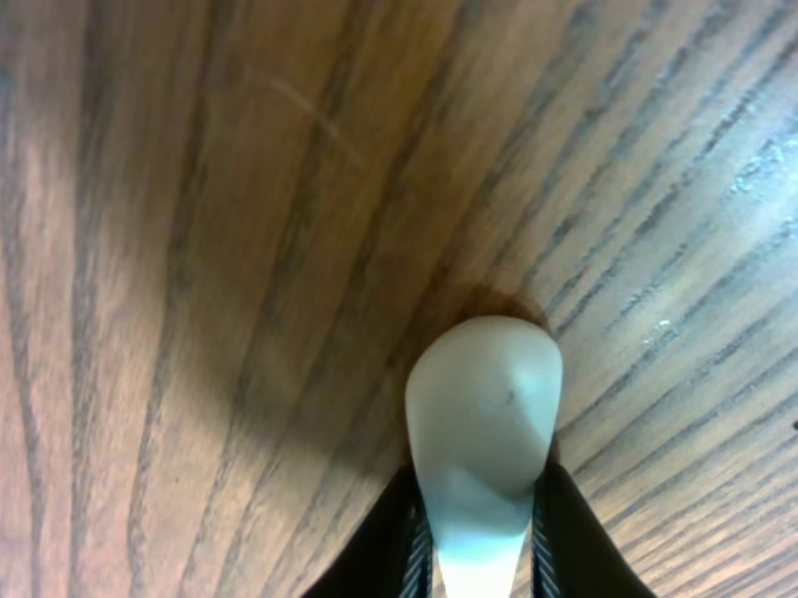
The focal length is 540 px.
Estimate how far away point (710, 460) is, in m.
0.09
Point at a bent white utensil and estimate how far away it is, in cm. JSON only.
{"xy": [486, 376], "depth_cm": 7.4}
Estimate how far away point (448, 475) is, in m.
0.08
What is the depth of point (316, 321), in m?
0.07
